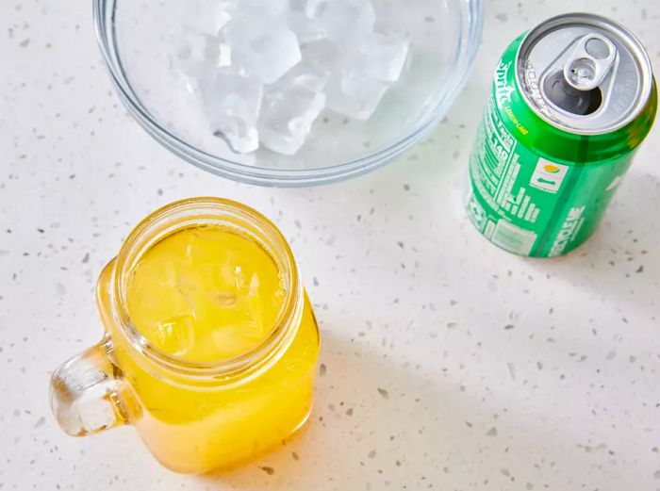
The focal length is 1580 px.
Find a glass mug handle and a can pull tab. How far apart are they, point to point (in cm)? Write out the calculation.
Glass mug handle: at (89, 392), depth ≈ 61.4 cm
Can pull tab: at (589, 62), depth ≈ 63.5 cm
Difference across the image ≈ 23.7 cm
Depth difference = 63.5 − 61.4 = 2.1 cm
Straight-line distance = √(difference across the image² + depth difference²) = √(23.7² + 2.1²) = 23.8 cm
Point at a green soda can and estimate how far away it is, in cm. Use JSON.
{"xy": [559, 134], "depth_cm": 62.2}
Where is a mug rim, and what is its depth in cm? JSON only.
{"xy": [282, 261], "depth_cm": 61.7}
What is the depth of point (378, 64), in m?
0.729
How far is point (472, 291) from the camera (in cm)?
70.2
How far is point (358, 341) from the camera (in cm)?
69.1
